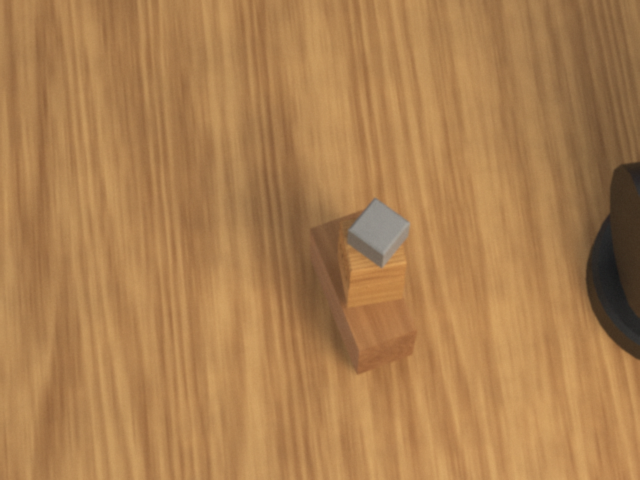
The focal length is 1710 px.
<question>Give me the direct distance from pixel column 335, row 230 to the block at column 378, row 232.
A. 7.6 cm B. 11.2 cm</question>
<answer>B.</answer>
<question>is pixel column 545, row 271 behind the block at column 378, row 232 depth-wise
A. Yes B. No</question>
<answer>A.</answer>
<question>Estimate the distance from the camera to pixel column 229, row 290.
A. 122.3 cm B. 265.2 cm C. 26.0 cm D. 56.4 cm</question>
<answer>A.</answer>
<question>Estimate depth: pixel column 306, row 432.
A. 118.8 cm B. 54.5 cm C. 565.2 cm D. 259.1 cm</question>
<answer>A.</answer>
<question>What's the 3D distance pixel column 306, row 432 to pixel column 617, row 266?
A. 24.2 cm B. 14.4 cm</question>
<answer>A.</answer>
<question>What's the distance to pixel column 617, row 266 from the camera position?
A. 73.7 cm B. 116.5 cm C. 46.7 cm D. 29.5 cm</question>
<answer>B.</answer>
<question>Next, the distance between pixel column 292, row 34 and pixel column 628, row 318.
A. 19.3 cm B. 33.3 cm</question>
<answer>B.</answer>
